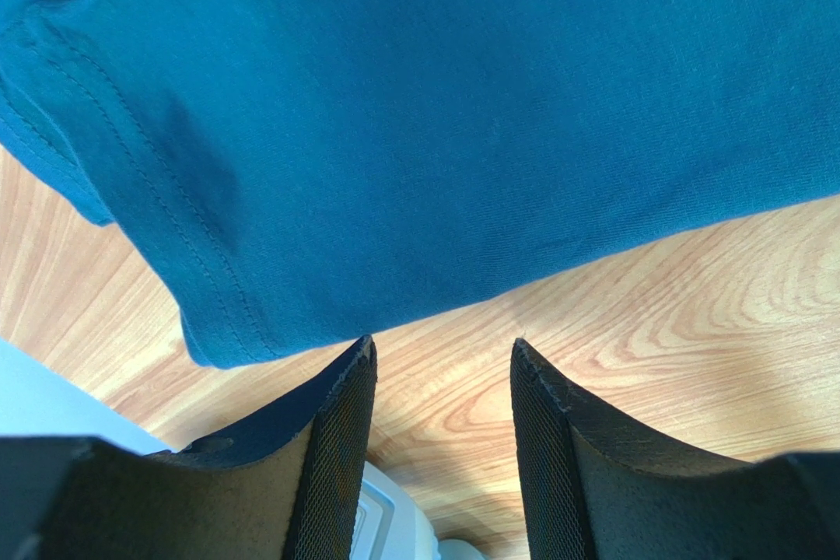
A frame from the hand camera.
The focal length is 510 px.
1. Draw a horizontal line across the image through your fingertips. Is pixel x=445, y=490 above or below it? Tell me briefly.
In the image, pixel x=445, y=490 is below the fingertips.
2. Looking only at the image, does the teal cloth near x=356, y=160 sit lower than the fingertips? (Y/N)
N.
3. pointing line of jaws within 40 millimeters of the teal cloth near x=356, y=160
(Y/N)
N
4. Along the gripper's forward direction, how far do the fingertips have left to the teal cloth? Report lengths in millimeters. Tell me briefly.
About 28 millimeters along the axis.
